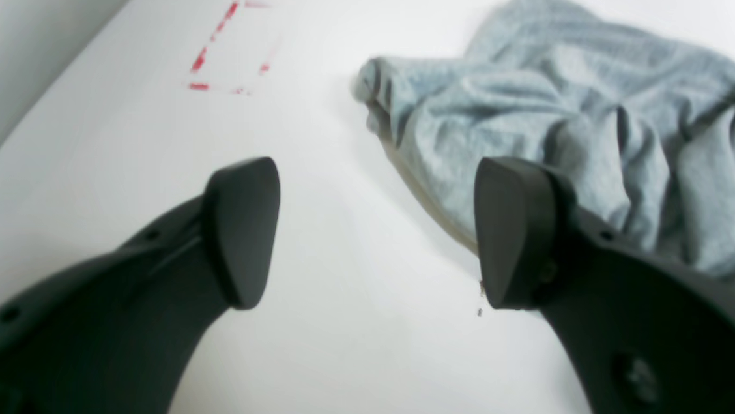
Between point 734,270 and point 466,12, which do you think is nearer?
point 734,270

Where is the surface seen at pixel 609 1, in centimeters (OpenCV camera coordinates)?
(26.4, -22.4, 36.5)

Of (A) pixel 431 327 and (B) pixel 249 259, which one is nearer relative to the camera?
(B) pixel 249 259

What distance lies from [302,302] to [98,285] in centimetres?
17.7

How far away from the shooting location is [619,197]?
198mm

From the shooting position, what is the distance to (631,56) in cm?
30.3

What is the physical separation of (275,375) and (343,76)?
0.870 ft

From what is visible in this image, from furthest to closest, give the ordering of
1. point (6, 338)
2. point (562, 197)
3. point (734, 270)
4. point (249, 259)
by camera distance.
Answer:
point (734, 270) → point (249, 259) → point (562, 197) → point (6, 338)

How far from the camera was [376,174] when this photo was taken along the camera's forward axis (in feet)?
0.911

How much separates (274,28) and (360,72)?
0.442 ft

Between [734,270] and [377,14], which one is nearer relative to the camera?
[734,270]

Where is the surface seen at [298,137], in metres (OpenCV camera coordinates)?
(-0.059, -0.060, 0.308)

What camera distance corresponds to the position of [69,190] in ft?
0.999

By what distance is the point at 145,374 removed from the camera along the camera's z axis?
6.7 cm

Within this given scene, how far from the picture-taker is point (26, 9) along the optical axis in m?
0.417

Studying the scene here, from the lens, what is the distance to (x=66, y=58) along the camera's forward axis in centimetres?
45.1

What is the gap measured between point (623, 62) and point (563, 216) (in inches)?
12.66

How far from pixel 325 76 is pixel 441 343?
0.266m

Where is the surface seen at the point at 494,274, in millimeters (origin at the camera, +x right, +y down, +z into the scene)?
(33, 17, 90)

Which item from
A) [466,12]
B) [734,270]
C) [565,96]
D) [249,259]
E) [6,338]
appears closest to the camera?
[6,338]

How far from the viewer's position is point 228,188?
8.4 centimetres

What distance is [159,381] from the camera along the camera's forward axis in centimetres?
7.1

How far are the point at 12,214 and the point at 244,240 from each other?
329 millimetres
